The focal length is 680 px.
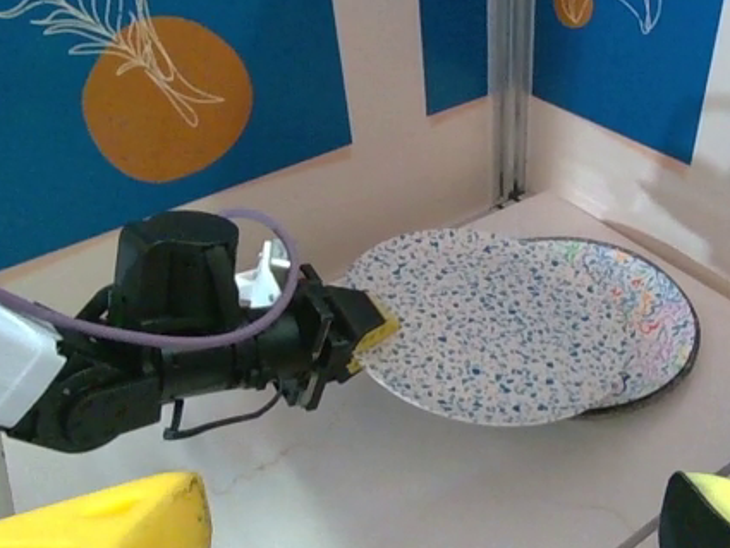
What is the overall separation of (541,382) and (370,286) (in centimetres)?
17.4

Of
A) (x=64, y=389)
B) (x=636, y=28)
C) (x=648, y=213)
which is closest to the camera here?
(x=64, y=389)

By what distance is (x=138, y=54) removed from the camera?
24.92 inches

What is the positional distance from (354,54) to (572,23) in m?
0.255

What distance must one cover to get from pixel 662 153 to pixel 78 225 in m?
0.614

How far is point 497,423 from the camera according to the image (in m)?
0.488

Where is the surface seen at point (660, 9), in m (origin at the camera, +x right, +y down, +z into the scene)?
(0.296, -0.265, 0.646)

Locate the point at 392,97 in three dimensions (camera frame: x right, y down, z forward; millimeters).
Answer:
(34, -210, 801)

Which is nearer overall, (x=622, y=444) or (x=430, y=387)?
(x=430, y=387)

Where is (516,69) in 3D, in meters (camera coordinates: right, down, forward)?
(0.194, -0.262, 0.848)

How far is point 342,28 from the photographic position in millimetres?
725

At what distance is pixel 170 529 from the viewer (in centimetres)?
8.5

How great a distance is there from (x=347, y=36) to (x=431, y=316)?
1.110 ft

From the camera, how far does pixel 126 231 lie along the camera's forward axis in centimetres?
42.5

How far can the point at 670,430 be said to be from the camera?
0.575 meters

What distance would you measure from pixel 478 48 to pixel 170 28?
14.86 inches

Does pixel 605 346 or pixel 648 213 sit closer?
pixel 605 346

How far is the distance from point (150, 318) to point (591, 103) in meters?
0.582

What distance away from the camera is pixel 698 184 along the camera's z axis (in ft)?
2.257

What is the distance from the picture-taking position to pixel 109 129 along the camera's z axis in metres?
0.654

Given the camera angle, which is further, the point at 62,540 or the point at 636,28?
the point at 636,28

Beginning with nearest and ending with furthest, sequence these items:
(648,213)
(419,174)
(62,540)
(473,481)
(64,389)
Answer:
(62,540) < (64,389) < (473,481) < (648,213) < (419,174)

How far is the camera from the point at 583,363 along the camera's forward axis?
21.60 inches
